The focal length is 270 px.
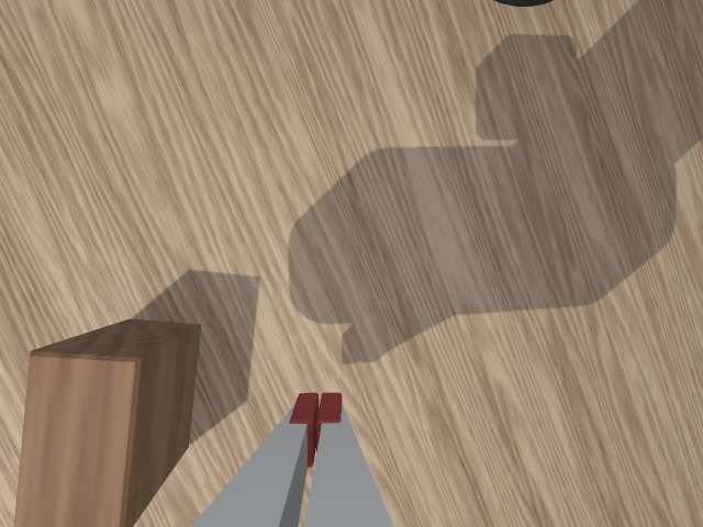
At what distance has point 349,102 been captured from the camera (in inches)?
5.00

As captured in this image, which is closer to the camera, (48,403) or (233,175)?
(48,403)

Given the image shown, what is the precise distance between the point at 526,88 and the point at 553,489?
20.7 centimetres

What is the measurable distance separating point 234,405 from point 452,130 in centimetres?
16.5

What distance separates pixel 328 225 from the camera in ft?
0.419

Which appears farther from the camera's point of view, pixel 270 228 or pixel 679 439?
pixel 679 439

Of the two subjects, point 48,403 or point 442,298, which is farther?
point 442,298

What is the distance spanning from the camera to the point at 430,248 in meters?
0.133

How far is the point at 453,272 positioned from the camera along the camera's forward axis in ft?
0.442

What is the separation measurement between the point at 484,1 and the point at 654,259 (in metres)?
0.159

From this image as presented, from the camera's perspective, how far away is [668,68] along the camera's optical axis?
0.474 ft

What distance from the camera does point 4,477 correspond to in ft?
0.380

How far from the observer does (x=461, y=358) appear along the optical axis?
0.136 meters

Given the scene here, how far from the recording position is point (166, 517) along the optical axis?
0.123 meters

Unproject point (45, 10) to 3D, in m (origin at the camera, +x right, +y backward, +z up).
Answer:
(-0.126, -0.113, 0.104)

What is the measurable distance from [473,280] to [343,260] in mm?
66

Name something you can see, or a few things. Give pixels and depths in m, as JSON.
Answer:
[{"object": "block", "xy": [105, 423], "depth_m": 0.080}]

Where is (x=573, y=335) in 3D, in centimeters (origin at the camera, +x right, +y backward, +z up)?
(11.6, -14.3, -3.8)
